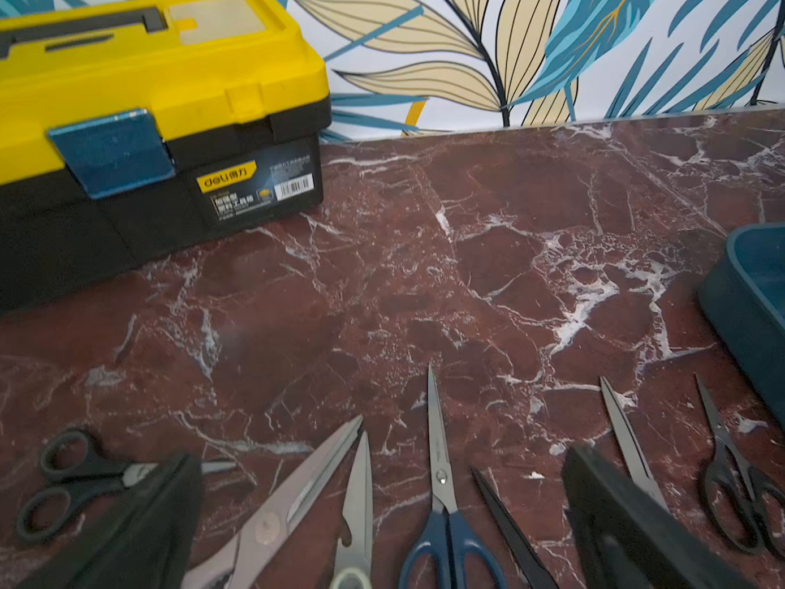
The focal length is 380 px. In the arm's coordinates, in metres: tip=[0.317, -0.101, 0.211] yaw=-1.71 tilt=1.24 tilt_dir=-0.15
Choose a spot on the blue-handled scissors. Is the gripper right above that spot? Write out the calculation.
Blue-handled scissors: at (447, 540)
Going straight down, the gripper lands at: (367, 566)
Error right in the image: about 0.051 m
Error up in the image: about 0.013 m
Image right, in the arm's axes = (cos(yaw), sin(yaw)) = (cos(-1.71), sin(-1.71)) = (-0.139, -0.990)
Image up, in the arm's axes = (-sin(yaw), cos(yaw)) = (0.990, -0.139)
Move = error right * image right + error up * image up = 0.051 * (-0.139, -0.990) + 0.013 * (0.990, -0.139) = (0.006, -0.052) m
Target = tip + move = (0.317, -0.101) + (0.006, -0.052) = (0.323, -0.153) m
Length of the move = sqrt(0.006^2 + (-0.052)^2) = 0.052 m
Lined up (within 0.02 m)? 0.052 >= 0.02, so no
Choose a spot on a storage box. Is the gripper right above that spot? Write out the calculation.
Storage box: at (51, 146)
Going straight down, the gripper lands at: (367, 566)
Error right in the image: about -0.229 m
Error up in the image: about 0.201 m
Image right, in the arm's axes = (cos(yaw), sin(yaw)) = (cos(-1.71), sin(-1.71)) = (-0.139, -0.990)
Image up, in the arm's axes = (-sin(yaw), cos(yaw)) = (0.990, -0.139)
Move = error right * image right + error up * image up = -0.229 * (-0.139, -0.990) + 0.201 * (0.990, -0.139) = (0.231, 0.199) m
Target = tip + move = (0.317, -0.101) + (0.231, 0.199) = (0.548, 0.098) m
Length of the move = sqrt(0.231^2 + 0.199^2) = 0.305 m
Lined up (within 0.02 m)? 0.305 >= 0.02, so no
